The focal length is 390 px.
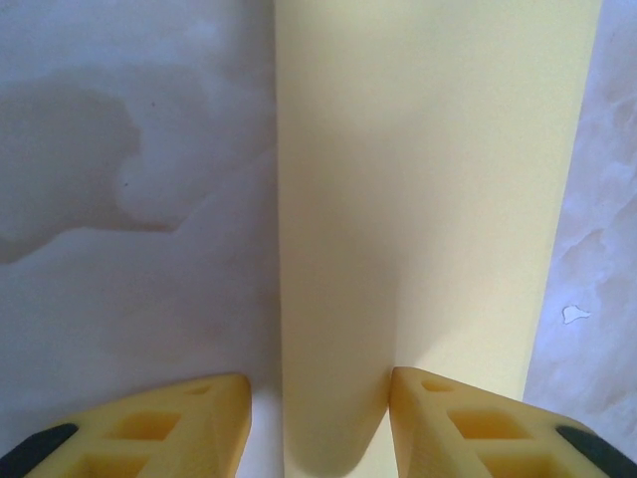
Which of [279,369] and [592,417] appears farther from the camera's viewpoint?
[592,417]

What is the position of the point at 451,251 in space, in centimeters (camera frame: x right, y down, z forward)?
(3.5, 0.2, 9.8)

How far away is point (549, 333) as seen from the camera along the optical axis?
0.126 metres

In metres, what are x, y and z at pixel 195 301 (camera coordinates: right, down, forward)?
(-0.022, 0.011, 0.075)

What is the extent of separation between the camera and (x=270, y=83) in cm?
6.9

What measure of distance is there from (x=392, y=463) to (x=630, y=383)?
120mm

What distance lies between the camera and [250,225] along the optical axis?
75 mm

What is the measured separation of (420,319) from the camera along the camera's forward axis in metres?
0.100

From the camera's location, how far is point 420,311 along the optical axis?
10.0 cm

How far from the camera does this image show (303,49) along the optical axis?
6.9cm

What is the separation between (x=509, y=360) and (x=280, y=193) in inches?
3.70

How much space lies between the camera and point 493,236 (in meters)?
0.102

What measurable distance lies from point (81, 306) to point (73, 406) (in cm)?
2.1

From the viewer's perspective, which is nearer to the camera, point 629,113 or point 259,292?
point 259,292

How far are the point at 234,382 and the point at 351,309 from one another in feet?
0.100

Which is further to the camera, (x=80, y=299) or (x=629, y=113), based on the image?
(x=629, y=113)

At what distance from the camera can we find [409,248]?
3.63 inches

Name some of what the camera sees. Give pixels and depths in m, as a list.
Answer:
- paper (428, 179): 0.088 m
